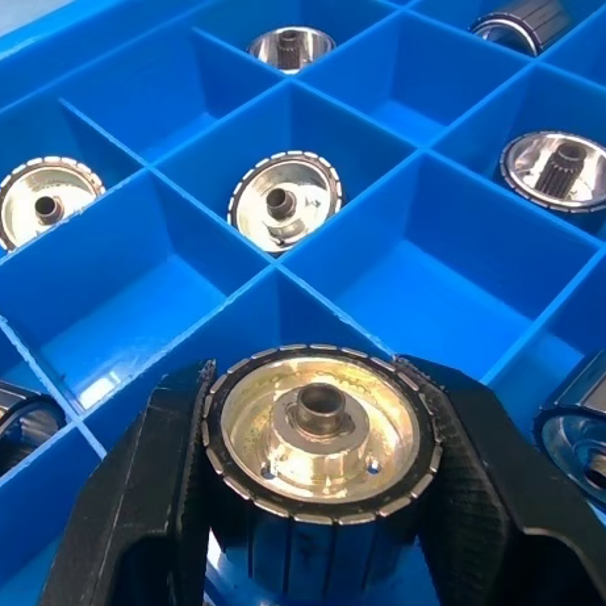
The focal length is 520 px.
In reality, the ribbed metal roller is 1.3 inches wide.
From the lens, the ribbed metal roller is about 2.9 inches away.
